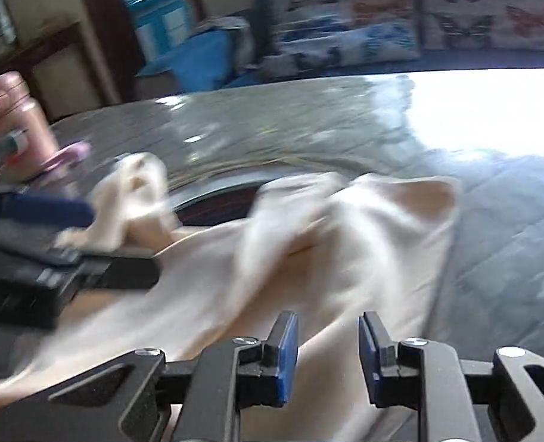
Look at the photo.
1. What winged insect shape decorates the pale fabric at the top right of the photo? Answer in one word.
Butterfly
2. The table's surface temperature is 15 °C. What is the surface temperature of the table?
The table's surface temperature is 15 °C.
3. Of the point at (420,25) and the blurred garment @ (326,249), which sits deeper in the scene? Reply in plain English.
Measured from the camera, the farther of the point at (420,25) and the blurred garment @ (326,249) is the point at (420,25).
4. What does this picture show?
A black robot gripper is positioned over a crumpled cream cloth on a shiny grey tabletop, with a blurred background behind it.
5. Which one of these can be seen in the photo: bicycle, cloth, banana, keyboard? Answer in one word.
Cloth
